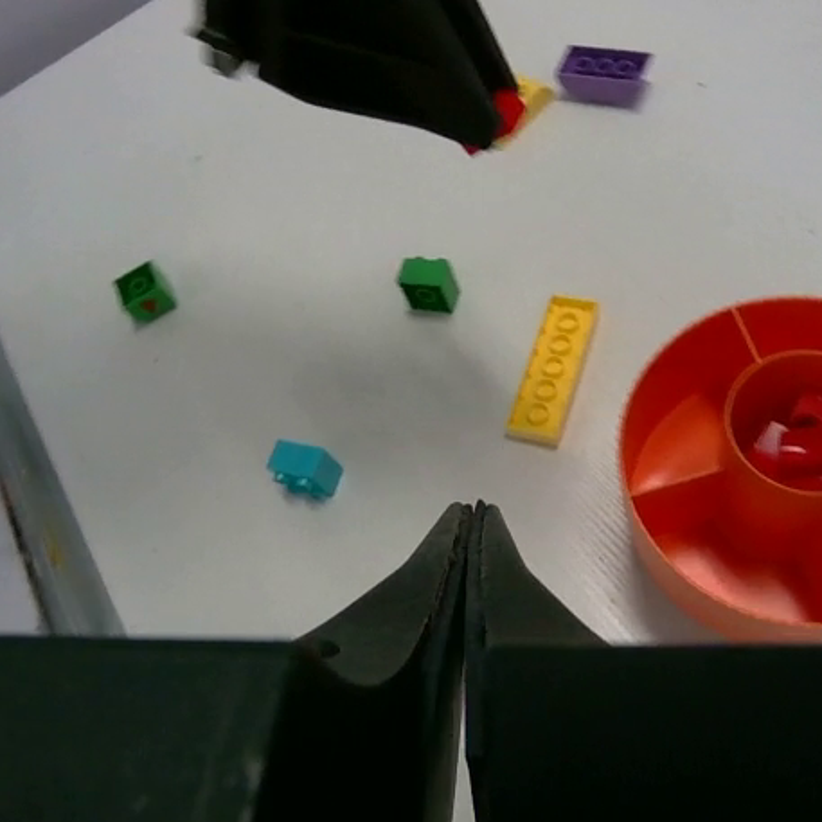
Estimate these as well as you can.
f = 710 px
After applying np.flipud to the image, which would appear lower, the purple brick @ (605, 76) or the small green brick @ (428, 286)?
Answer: The purple brick.
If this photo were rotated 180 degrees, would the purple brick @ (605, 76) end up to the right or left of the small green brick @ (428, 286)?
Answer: Left.
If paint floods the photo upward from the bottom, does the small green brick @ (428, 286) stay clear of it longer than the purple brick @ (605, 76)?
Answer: No.
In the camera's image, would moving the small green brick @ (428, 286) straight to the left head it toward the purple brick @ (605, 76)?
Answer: No.
